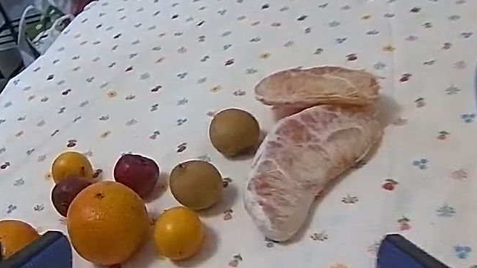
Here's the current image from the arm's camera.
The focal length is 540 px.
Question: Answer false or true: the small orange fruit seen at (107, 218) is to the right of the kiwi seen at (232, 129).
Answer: False

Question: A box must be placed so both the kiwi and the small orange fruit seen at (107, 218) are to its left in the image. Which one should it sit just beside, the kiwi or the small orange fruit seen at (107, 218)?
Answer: The kiwi

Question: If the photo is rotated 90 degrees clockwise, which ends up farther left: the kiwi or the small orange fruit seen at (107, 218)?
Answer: The small orange fruit

